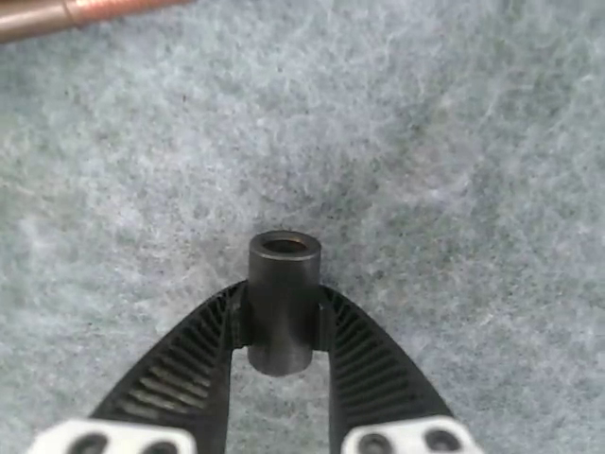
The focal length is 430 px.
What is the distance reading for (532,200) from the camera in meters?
0.12

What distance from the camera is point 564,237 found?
5.07 inches

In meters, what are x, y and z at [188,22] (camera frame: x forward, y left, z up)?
(0.111, 0.032, 0.053)

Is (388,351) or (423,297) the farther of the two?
(423,297)

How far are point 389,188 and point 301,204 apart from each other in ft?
0.09

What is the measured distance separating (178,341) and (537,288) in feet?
0.35

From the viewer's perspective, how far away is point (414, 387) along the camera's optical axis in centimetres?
8.7

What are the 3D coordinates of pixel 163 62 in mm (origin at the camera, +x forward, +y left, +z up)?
(113, 39, 44)

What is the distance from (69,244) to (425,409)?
0.11 metres

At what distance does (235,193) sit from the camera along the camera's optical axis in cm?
12.3

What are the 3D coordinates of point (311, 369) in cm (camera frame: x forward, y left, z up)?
(13.8, 0.0, -4.6)

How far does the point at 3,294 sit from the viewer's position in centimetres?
12.9

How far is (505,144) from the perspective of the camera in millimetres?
121

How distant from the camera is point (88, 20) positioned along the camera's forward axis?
103 mm

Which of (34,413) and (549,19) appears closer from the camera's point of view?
(549,19)

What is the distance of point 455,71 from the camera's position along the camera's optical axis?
115 millimetres

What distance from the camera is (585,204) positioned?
12.6 cm

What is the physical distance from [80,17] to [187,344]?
8.2 cm

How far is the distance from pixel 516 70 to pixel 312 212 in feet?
0.22

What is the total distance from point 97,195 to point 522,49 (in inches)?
4.87

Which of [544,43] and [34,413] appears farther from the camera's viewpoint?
[34,413]
